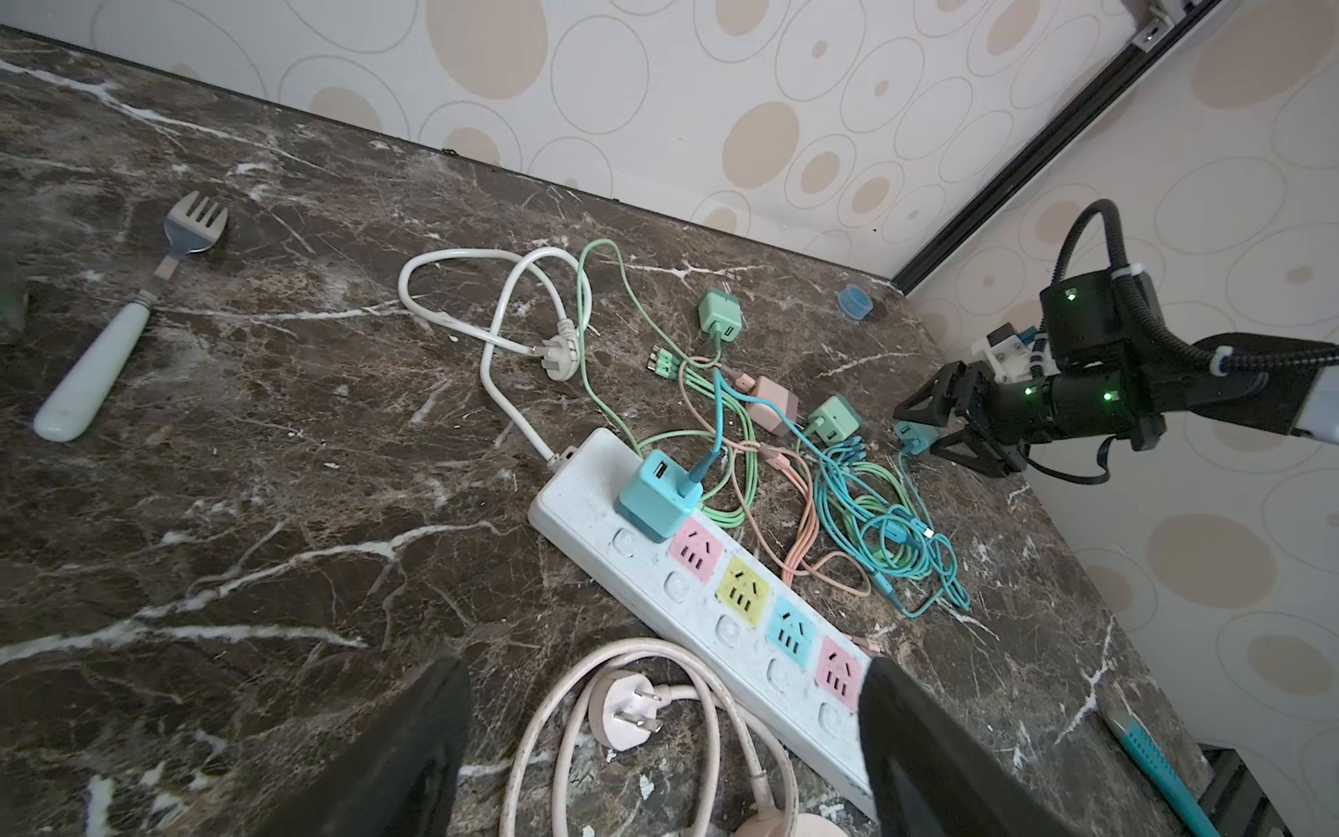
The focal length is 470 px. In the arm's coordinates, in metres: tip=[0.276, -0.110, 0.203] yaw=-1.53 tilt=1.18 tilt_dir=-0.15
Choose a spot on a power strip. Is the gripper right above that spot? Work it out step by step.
Power strip: pixel (731, 630)
Going straight down, the gripper lands at: (486, 768)
Error right in the picture ≈ 0.129 m
Error up in the picture ≈ 0.069 m
Picture right, in the arm's axes = (cos(yaw), sin(yaw)) = (cos(-1.53), sin(-1.53)) = (0.041, -0.999)
Picture up, in the arm's axes = (-sin(yaw), cos(yaw)) = (0.999, 0.041)
Move = error right * picture right + error up * picture up = 0.129 * (0.041, -0.999) + 0.069 * (0.999, 0.041) = (0.074, -0.126) m
Target = tip + move = (0.276, -0.110) + (0.074, -0.126) = (0.350, -0.236) m
Distance to move = sqrt(0.074^2 + (-0.126)^2) = 0.146 m
Lined up (within 0.02 m)? 0.146 >= 0.02, so no
